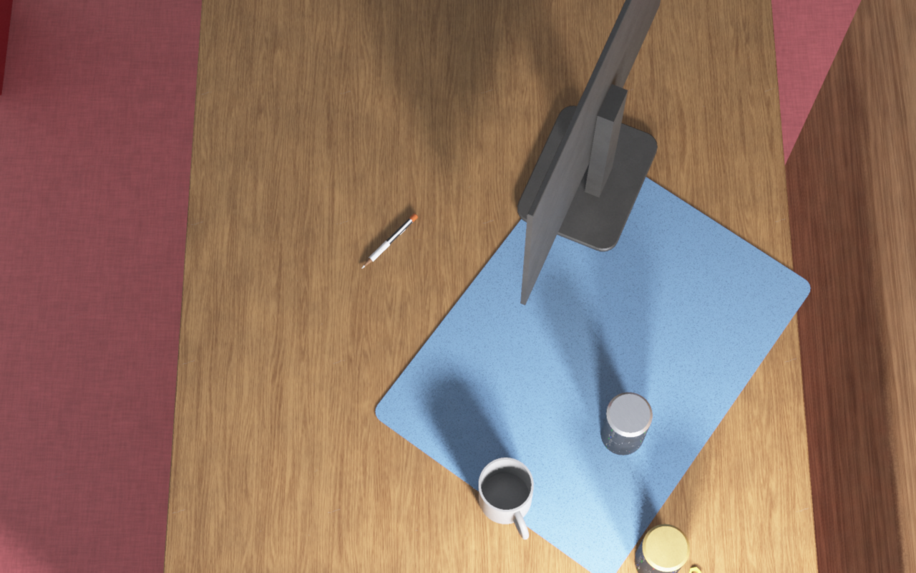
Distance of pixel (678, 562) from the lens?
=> 6.8 ft
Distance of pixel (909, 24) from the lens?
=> 7.6 ft
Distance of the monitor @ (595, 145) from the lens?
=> 7.2 ft
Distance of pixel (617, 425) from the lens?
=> 7.0 ft
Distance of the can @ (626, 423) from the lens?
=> 7.0 ft
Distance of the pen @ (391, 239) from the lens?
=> 7.7 ft
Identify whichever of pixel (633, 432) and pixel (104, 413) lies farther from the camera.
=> pixel (104, 413)
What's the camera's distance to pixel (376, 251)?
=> 7.7 ft
